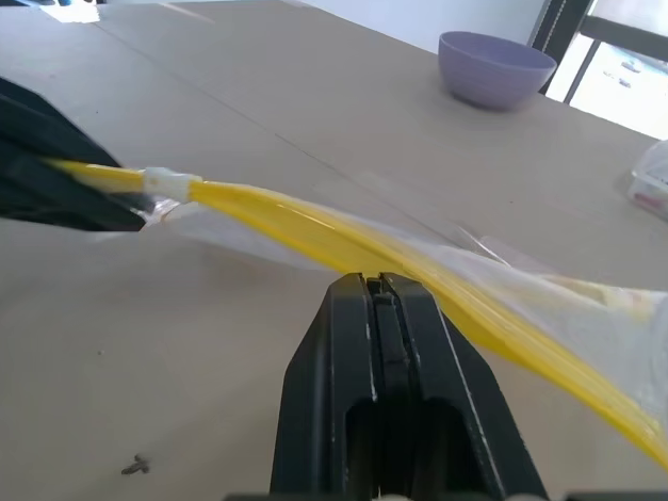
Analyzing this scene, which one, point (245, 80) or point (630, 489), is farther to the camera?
point (245, 80)

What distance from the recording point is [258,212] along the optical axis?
0.12 meters

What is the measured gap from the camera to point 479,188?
1.089 feet

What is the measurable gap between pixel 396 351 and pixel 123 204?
0.10 meters

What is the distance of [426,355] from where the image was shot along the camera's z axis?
0.06 meters

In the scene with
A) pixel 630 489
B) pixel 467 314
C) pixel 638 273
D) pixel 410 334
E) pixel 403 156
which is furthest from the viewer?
pixel 403 156

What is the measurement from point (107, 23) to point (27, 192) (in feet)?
1.67

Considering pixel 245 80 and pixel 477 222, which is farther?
pixel 245 80

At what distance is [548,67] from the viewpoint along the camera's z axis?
1.534ft

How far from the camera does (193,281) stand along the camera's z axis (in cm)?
20.3

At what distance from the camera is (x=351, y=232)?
115 millimetres

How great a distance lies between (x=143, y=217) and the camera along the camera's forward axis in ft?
0.43

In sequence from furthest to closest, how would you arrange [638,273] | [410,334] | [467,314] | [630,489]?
1. [638,273]
2. [630,489]
3. [467,314]
4. [410,334]

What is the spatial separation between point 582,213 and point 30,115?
35.3 cm

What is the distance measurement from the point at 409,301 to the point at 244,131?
0.30 m

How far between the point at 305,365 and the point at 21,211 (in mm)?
102

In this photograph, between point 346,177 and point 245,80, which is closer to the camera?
point 346,177

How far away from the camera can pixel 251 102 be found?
38.9cm

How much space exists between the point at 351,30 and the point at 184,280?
0.62m

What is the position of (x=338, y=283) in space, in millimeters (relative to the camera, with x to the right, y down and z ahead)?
(1, 7, 86)

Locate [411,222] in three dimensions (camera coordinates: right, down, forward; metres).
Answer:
(0.052, -0.018, 0.279)

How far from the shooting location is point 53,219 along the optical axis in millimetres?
124

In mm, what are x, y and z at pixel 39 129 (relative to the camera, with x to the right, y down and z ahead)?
(-82, -34, 115)
